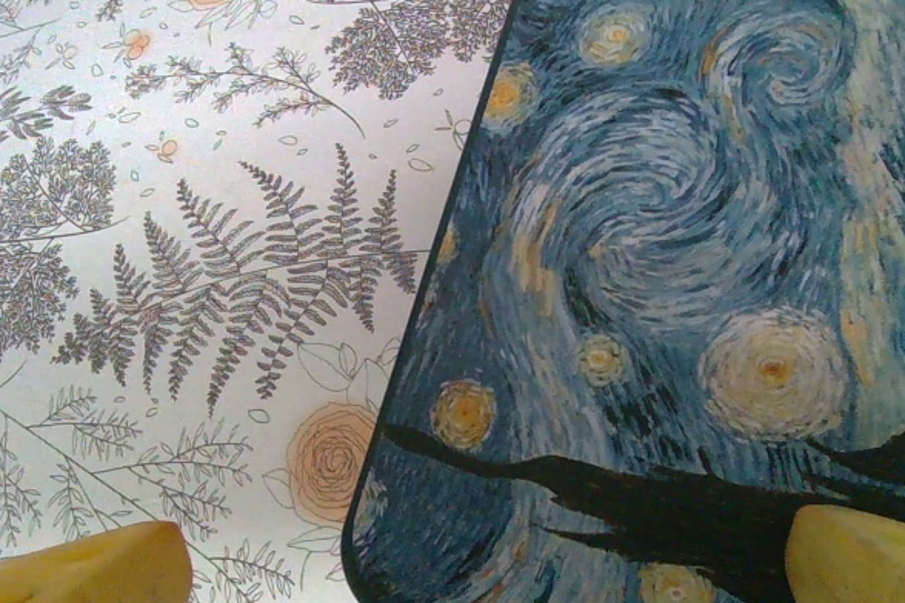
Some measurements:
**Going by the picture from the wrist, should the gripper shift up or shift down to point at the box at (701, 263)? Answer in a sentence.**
In this camera frame, the fingers aim at the box at (701, 263) once they move up.

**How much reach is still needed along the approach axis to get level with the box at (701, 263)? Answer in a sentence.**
The forward offset of the box at (701, 263) from the gripper's fingertips along the tool axis is 1.5 in.

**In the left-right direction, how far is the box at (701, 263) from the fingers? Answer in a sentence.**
To be in line with the box at (701, 263), the fingertips should slide 1.6 in right.

